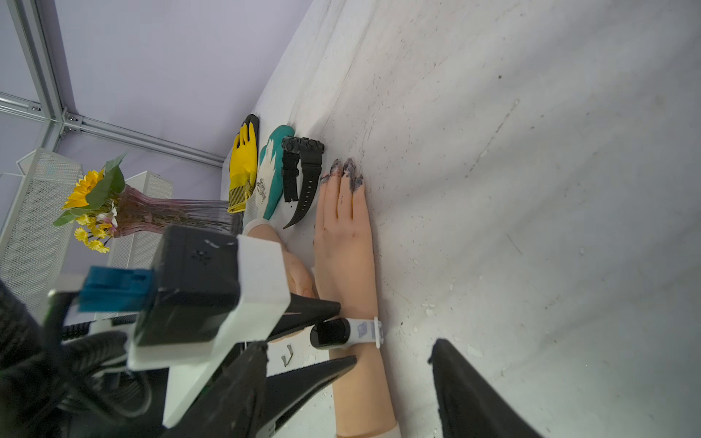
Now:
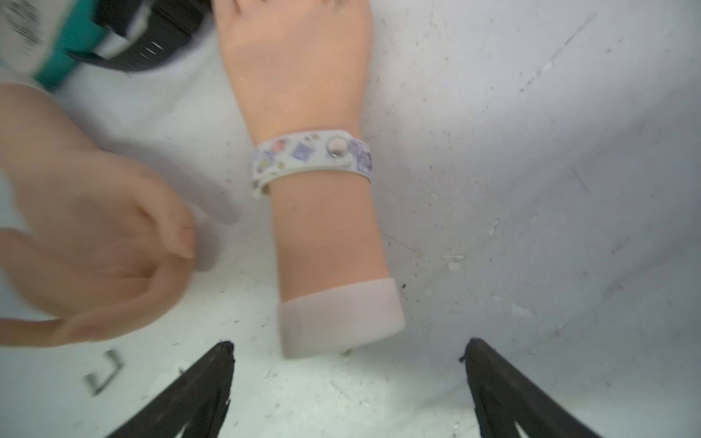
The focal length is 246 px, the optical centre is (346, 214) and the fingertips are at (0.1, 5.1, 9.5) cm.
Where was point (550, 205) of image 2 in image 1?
[491, 266]
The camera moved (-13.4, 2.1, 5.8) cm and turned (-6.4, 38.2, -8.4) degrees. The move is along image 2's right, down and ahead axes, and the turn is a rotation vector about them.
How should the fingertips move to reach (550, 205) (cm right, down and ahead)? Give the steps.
Same point in image 1: (491, 266)
Lens distortion: small
Corrected for the turn = (491, 266) rotated by (6.4, -38.2, 8.4) degrees = (307, 239)
Parallax in x = 307 − 550 = -243 px
Pixels from centre = 307 − 346 = -39 px
Depth = (focal length × move right − pixels from centre × move ahead) ÷ parallax = (246 × (-13.4) − (-39) × 5.8) ÷ (-243) = (-3296.4 − (-226.2)) ÷ (-243) = -3070.2 ÷ (-243) = 12.6 cm
Right of the camera = (x − centre x) × depth ÷ focal length = (550 − 346) × 12.6 ÷ 246 = 10.4 cm
Down from the camera = (y − centre y) × depth ÷ focal length = (205 − 214) × 12.6 ÷ 246 = -0.5 cm
From the fingertips = (right, down, depth) − fingertips = (10.4, -0.5, 12.6) − (0.1, 5.1, 9.5) = (10.3, -5.6, 3.1) cm
If I closed now, would that point be between the fingertips? no
